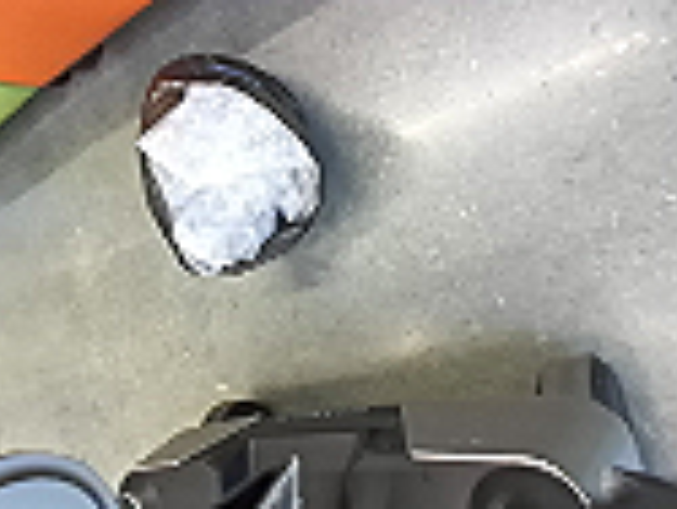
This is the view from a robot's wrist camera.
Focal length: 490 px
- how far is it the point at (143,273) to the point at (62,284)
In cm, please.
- 34.6 cm
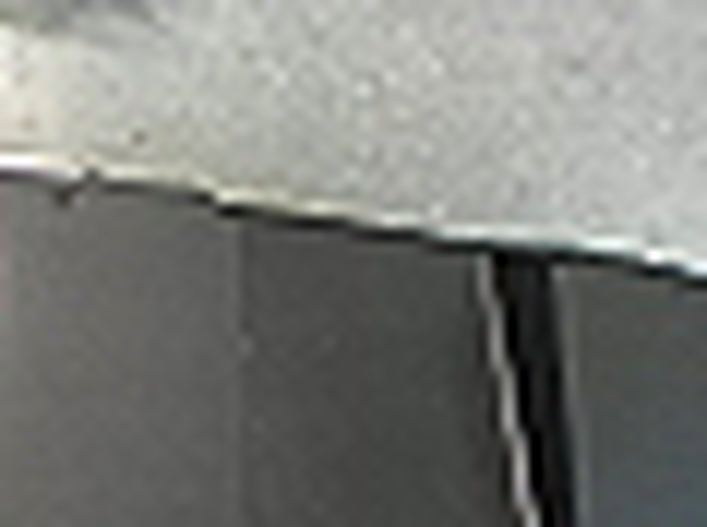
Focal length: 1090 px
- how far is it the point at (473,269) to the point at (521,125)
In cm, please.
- 39.3 cm
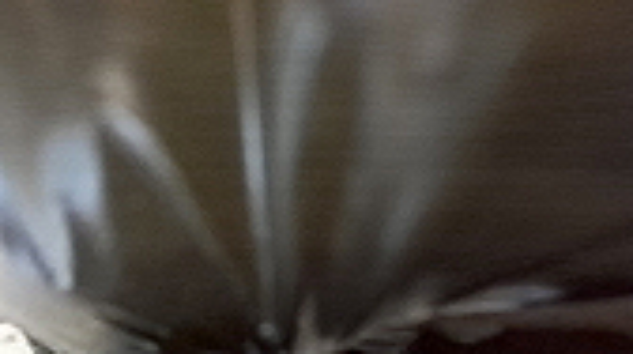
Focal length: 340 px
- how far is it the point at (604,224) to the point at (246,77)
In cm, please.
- 7.2 cm
